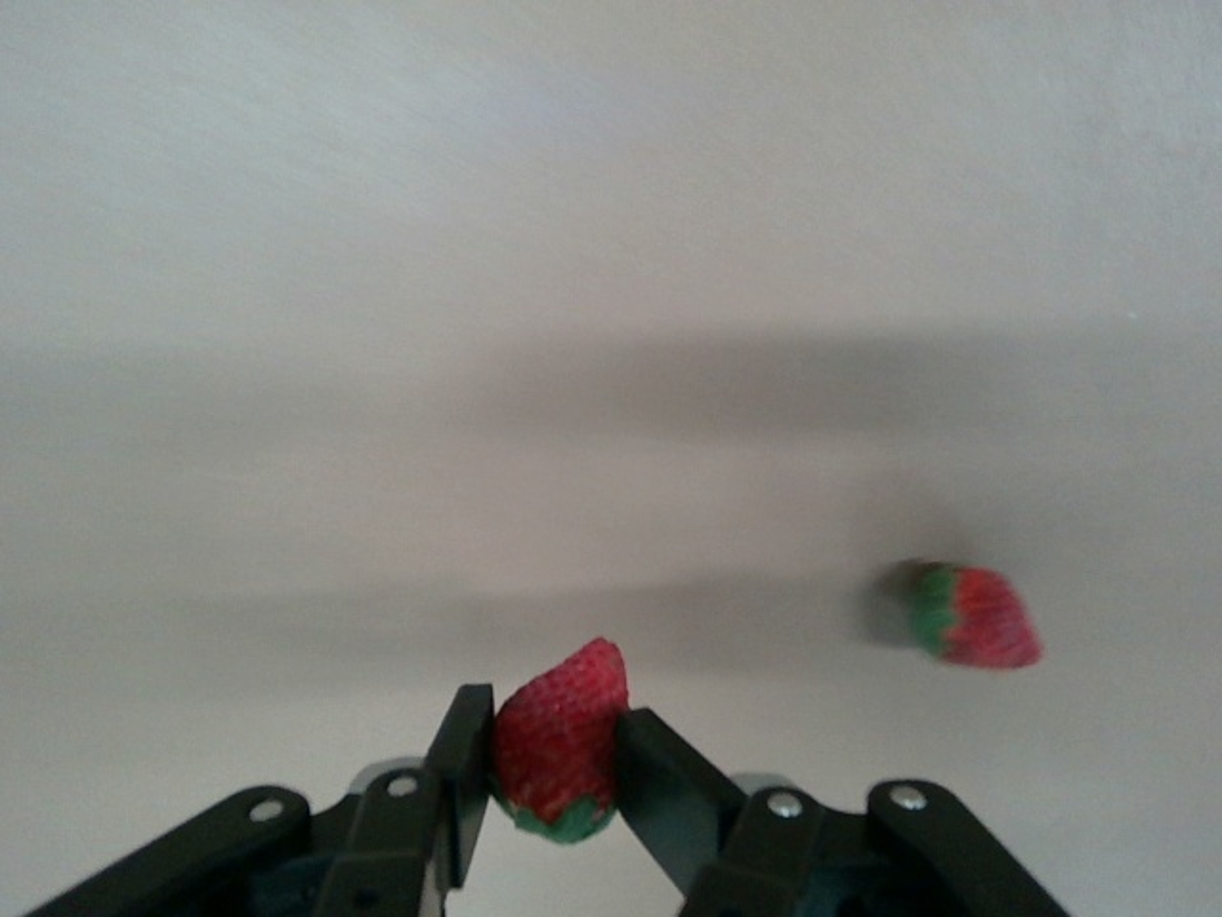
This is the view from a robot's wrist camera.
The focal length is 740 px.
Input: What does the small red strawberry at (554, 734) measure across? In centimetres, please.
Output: roughly 2.4 cm
